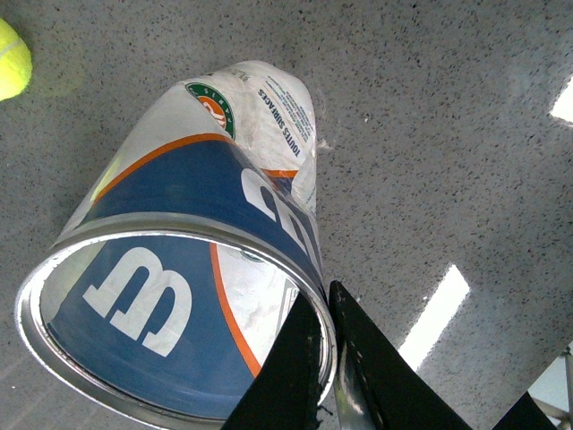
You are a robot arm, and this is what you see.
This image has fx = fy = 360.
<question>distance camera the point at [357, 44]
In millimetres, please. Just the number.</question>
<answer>258</answer>
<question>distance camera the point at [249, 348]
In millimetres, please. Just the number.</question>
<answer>116</answer>
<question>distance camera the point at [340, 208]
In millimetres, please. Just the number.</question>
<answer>307</answer>
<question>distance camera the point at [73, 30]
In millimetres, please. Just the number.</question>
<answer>295</answer>
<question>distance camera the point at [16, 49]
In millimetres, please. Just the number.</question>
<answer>283</answer>
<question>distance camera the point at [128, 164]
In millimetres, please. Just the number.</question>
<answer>91</answer>
